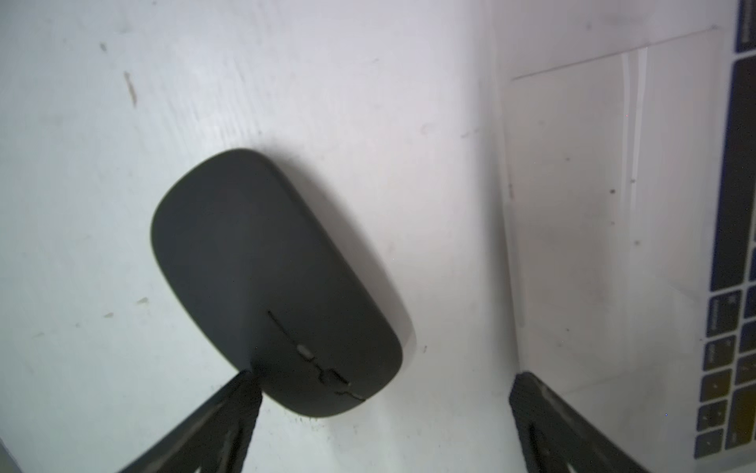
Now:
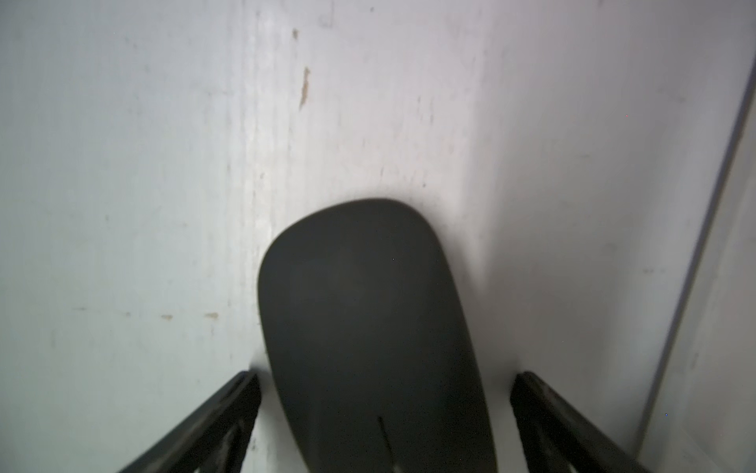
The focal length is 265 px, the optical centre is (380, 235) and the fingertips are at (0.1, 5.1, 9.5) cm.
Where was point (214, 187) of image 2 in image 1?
[98, 197]
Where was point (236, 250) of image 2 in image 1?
[138, 241]
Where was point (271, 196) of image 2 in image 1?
[144, 187]
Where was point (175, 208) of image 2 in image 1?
[77, 226]
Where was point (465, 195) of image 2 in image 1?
[296, 127]
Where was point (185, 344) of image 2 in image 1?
[133, 331]
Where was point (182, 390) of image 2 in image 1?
[147, 368]
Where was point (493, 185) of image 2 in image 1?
[312, 114]
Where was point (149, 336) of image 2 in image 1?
[102, 336]
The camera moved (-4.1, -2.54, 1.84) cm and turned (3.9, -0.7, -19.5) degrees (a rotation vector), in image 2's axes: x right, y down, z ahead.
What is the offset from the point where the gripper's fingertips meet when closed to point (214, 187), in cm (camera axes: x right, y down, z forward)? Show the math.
Same point in image 1: (98, 197)
Lens distortion: small
Corrected for the turn = (98, 197) rotated by (-3.9, 0.7, 19.5) degrees = (135, 127)
Parallax in x = 135 - 214 = -79 px
Pixels from centre = 135 - 380 = -245 px
Depth = (focal length · move right - pixels from centre · move ahead) / parallax = (265 · (-4.1) - (-245) · 1.84) / (-79) = (-1086.5 - (-450.8)) / (-79) = -635.7 / (-79) = 8.0 cm
Right of the camera = (x - centre x) · depth / focal length = (214 - 380) · 8.0 / 265 = -5.0 cm
Down from the camera = (y - centre y) · depth / focal length = (187 - 235) · 8.0 / 265 = -1.4 cm
From the fingertips = (right, down, depth) - fingertips = (-5.0, -1.4, 8.0) - (0.1, 5.1, 9.5) = (-5.1, -6.5, -1.5) cm
Between the fingers? no
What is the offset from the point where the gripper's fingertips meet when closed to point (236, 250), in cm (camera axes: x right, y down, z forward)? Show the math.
Same point in image 1: (138, 241)
Lens distortion: small
Corrected for the turn = (138, 241) rotated by (-3.9, 0.7, 19.5) degrees = (154, 179)
Parallax in x = 154 - 236 = -82 px
Pixels from centre = 154 - 380 = -226 px
Depth = (focal length · move right - pixels from centre · move ahead) / parallax = (265 · (-4.1) - (-226) · 1.84) / (-82) = (-1086.5 - (-415.84)) / (-82) = -670.66 / (-82) = 8.2 cm
Right of the camera = (x - centre x) · depth / focal length = (236 - 380) · 8.2 / 265 = -4.5 cm
Down from the camera = (y - centre y) · depth / focal length = (250 - 235) · 8.2 / 265 = 0.5 cm
From the fingertips = (right, down, depth) - fingertips = (-4.5, 0.5, 8.2) - (0.1, 5.1, 9.5) = (-4.6, -4.6, -1.3) cm
Between the fingers? no
